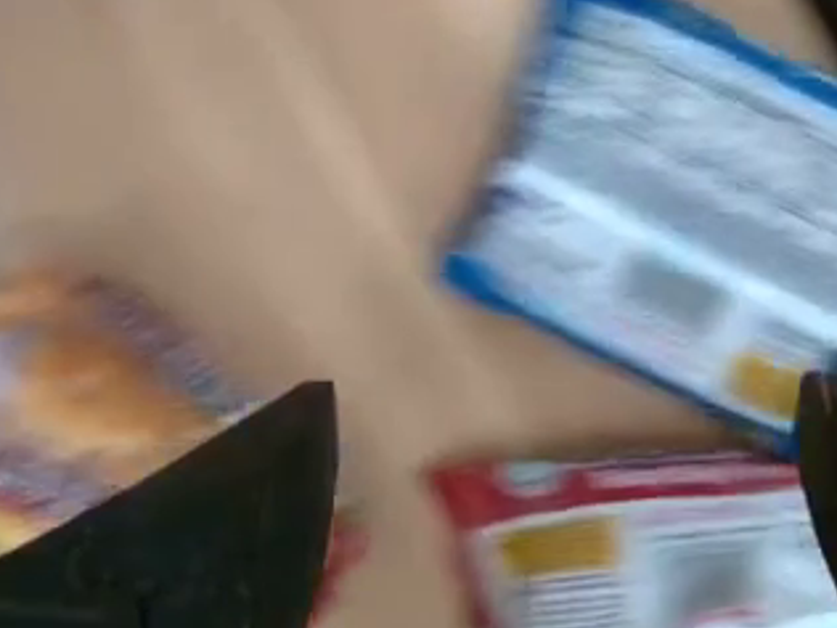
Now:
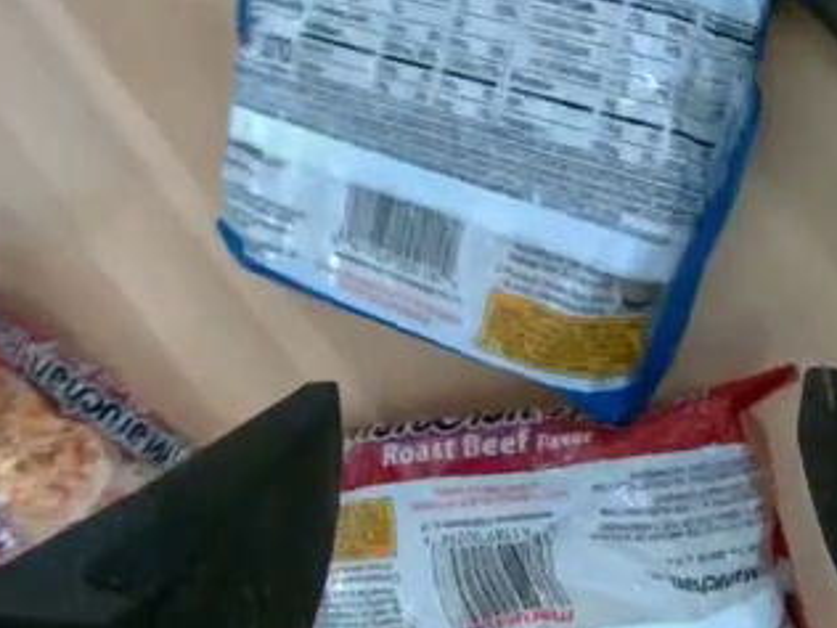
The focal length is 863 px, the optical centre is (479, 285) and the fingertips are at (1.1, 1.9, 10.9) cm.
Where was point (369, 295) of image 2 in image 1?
[630, 343]
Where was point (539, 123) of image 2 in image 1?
[792, 231]
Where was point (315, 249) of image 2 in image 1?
[590, 297]
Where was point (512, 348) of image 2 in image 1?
[745, 398]
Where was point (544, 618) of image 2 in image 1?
[742, 616]
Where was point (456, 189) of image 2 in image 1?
[727, 268]
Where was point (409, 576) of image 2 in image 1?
[629, 583]
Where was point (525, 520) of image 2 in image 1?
[737, 536]
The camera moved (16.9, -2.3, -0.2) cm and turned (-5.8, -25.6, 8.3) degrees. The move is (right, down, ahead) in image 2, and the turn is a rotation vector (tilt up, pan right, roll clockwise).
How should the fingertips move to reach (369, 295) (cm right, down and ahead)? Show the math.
Same point in image 1: (630, 343)
Lens distortion: small
Without the rotation = (630, 343) rotated by (5.8, 25.6, -8.3) degrees = (1096, 198)
Parallax in x = 1096 − 369 = 727 px
Pixels from centre = 1096 − 479 = 617 px
Depth = (focal length × move right − pixels from centre × move ahead) ÷ parallax = (863 × 16.9 − 617 × (-0.2)) ÷ 727 = (14584.7 − (-123.4)) ÷ 727 = 14708.1 ÷ 727 = 20.2 cm
Right of the camera = (x − centre x) × depth ÷ focal length = (369 − 479) × 20.2 ÷ 863 = -2.6 cm
Down from the camera = (y − centre y) × depth ÷ focal length = (295 − 285) × 20.2 ÷ 863 = 0.2 cm
Offset = (right, down, depth) − fingertips = (-2.6, 0.2, 20.2) − (1.1, 1.9, 10.9) = (-3.7, -1.7, 9.3) cm
Is that point where the fingertips would close? no
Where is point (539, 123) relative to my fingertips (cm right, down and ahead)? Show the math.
Same point in image 1: (792, 231)
Lens distortion: small
Without the rotation = (792, 231) rotated by (5.8, 25.6, -8.3) degrees = (1344, 11)
Parallax in x = 1344 − 539 = 805 px
Pixels from centre = 1344 − 479 = 865 px
Depth = (focal length × move right − pixels from centre × move ahead) ÷ parallax = (863 × 16.9 − 865 × (-0.2)) ÷ 805 = (14584.7 − (-173)) ÷ 805 = 14757.7 ÷ 805 = 18.3 cm
Right of the camera = (x − centre x) × depth ÷ focal length = (539 − 479) × 18.3 ÷ 863 = 1.3 cm
Down from the camera = (y − centre y) × depth ÷ focal length = (123 − 285) × 18.3 ÷ 863 = -3.4 cm
Offset = (right, down, depth) − fingertips = (1.3, -3.4, 18.3) − (1.1, 1.9, 10.9) = (0.2, -5.3, 7.4) cm
Is that point where the fingertips would close? no
